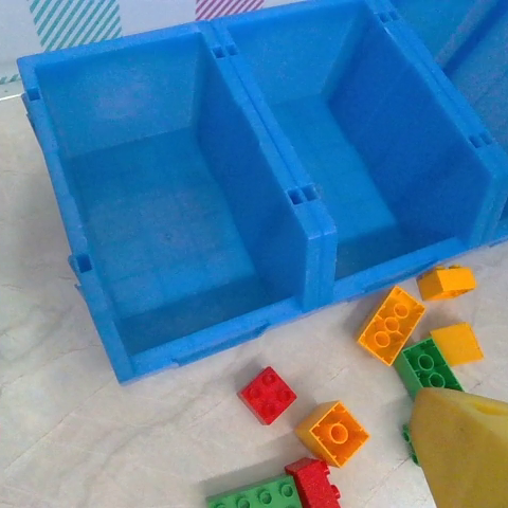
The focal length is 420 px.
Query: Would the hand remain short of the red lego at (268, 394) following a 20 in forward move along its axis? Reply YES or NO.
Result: NO.
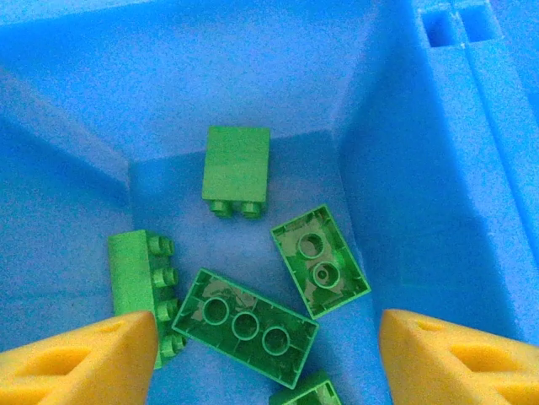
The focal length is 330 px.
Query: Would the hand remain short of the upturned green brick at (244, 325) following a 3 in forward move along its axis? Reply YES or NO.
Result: NO.
